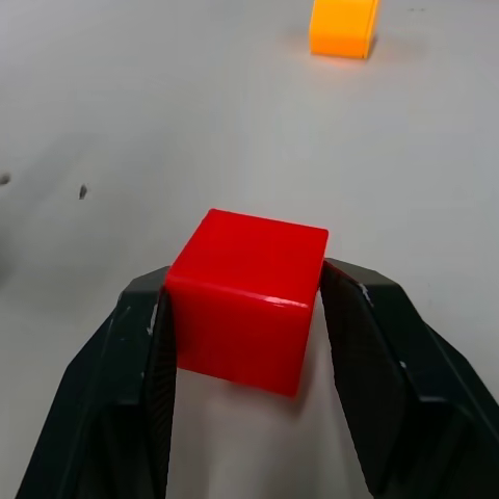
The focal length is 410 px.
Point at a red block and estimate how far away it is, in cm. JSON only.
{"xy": [246, 295], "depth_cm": 7.8}
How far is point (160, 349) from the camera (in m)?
0.069
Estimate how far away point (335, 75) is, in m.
0.205
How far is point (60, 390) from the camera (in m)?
0.062
